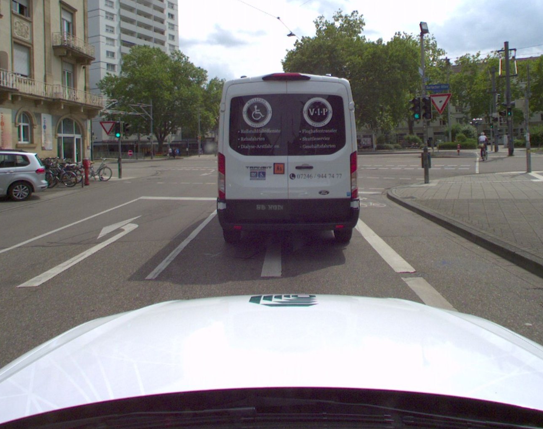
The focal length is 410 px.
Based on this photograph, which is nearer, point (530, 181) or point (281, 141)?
point (281, 141)

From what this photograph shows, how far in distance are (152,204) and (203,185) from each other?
5.37 m

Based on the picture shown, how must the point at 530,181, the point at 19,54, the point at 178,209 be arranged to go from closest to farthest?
the point at 178,209 < the point at 530,181 < the point at 19,54

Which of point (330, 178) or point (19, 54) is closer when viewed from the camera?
point (330, 178)

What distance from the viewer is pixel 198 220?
8527 millimetres

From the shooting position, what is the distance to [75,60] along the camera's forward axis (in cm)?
2786

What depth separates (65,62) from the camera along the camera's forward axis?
2682cm

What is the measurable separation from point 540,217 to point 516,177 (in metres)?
9.08

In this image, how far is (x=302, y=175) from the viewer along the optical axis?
211 inches

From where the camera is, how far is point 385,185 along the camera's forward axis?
1492 cm

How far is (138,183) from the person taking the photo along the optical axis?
743 inches

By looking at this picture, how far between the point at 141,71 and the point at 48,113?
52650 millimetres

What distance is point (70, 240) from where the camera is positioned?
24.3 feet

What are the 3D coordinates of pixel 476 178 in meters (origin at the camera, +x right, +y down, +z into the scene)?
(7.93, -1.42, 15.64)

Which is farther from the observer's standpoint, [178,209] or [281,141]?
[178,209]

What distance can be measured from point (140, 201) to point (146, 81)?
6446 cm

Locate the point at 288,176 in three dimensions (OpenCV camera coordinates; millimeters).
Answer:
(226, -509, 5374)

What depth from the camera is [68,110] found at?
2741 centimetres

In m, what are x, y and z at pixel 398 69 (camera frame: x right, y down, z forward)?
(16.90, -19.01, 51.49)

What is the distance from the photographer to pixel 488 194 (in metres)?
10.0

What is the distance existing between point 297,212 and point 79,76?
2903 centimetres

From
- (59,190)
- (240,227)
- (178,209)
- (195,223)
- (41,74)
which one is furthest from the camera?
(41,74)

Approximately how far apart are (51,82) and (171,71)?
173 feet
